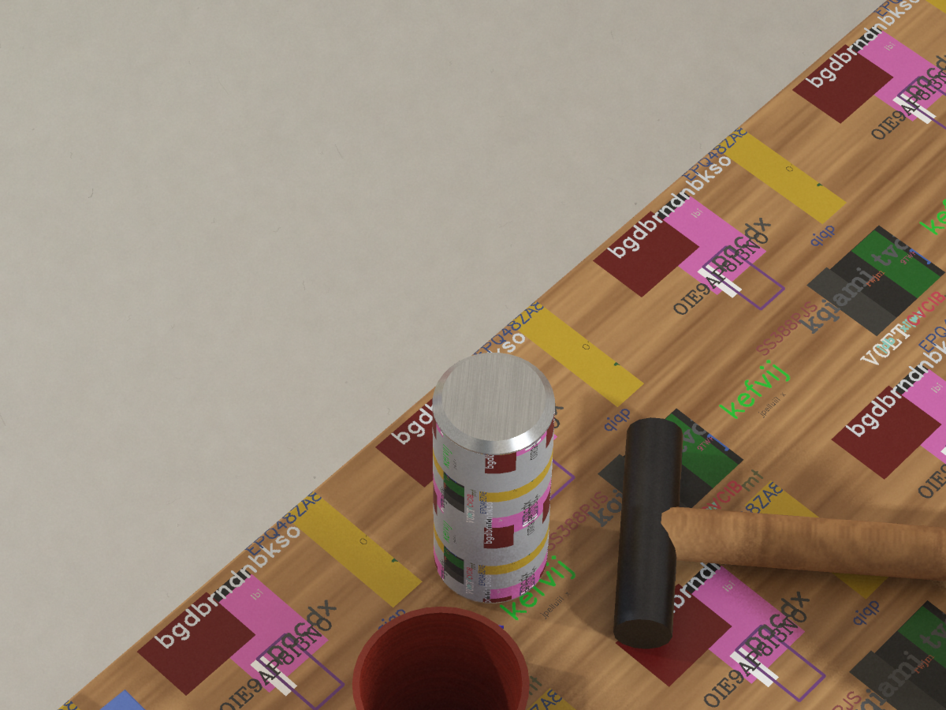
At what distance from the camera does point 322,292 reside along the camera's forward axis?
99.93 inches

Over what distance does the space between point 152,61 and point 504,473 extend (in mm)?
1479

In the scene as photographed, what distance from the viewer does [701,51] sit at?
2.697 metres

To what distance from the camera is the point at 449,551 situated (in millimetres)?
1342

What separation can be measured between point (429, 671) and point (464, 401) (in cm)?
11.7

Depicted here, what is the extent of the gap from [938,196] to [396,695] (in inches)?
16.64

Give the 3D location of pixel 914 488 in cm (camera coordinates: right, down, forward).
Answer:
(21.0, 6.4, 140.7)

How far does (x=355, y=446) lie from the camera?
8.029ft

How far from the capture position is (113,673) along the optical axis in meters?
1.347

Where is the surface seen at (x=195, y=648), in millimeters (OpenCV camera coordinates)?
(-127, 135, 1355)

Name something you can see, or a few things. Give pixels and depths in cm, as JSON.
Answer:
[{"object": "can", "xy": [492, 476], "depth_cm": 127.6}]

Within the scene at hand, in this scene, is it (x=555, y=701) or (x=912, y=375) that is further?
(x=912, y=375)

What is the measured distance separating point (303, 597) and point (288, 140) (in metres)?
1.302

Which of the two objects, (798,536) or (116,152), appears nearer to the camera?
(798,536)

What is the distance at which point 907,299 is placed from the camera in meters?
1.471

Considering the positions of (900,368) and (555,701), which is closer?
(555,701)

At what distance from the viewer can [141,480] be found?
95.54 inches

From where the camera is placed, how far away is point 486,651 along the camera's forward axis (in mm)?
1254
